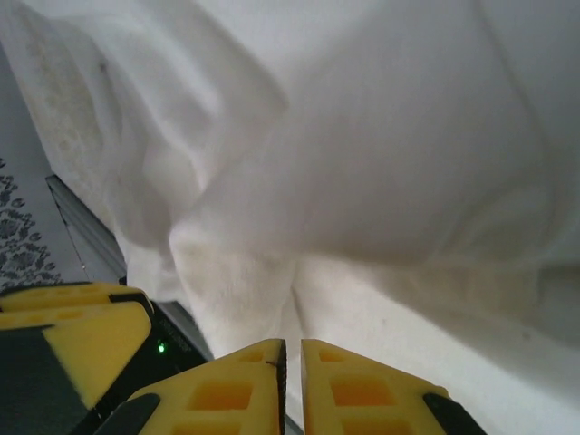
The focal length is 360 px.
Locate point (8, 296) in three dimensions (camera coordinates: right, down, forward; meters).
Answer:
(-0.131, 0.035, 0.164)

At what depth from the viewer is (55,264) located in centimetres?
54.3

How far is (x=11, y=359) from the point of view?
12.3cm

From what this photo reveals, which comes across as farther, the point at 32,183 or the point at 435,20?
the point at 32,183

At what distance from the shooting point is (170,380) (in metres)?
0.069

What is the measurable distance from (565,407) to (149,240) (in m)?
0.230

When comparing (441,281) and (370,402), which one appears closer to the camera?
(370,402)

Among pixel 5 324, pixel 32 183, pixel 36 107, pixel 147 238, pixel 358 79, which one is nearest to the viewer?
pixel 358 79

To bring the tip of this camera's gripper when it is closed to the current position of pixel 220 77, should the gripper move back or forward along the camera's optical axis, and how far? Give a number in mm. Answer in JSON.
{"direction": "forward", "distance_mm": 27}

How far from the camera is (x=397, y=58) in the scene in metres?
0.078

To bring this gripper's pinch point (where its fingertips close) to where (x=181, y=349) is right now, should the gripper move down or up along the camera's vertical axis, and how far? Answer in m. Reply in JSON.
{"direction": "down", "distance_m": 0.079}

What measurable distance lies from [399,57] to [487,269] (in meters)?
0.053

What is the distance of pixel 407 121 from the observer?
0.082m

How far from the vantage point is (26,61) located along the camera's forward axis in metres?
0.294

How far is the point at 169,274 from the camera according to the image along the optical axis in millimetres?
234

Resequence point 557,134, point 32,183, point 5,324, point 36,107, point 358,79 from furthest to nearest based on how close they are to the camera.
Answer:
point 32,183 > point 36,107 > point 5,324 > point 358,79 > point 557,134

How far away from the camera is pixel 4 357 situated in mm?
123

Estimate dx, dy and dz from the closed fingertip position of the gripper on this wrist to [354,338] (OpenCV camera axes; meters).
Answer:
(0.024, 0.009, 0.040)

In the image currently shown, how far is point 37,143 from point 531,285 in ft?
1.755

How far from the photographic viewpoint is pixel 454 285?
0.092 metres

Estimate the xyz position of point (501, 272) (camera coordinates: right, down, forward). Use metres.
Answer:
(0.049, 0.012, 0.081)

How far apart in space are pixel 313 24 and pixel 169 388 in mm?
88

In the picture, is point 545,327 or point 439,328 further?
point 439,328

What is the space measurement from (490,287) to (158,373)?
29.2 centimetres

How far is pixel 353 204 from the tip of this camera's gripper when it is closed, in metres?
0.044

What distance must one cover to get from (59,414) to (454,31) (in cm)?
17.0

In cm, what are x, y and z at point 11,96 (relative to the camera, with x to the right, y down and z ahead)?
(-31.7, -14.2, 40.1)
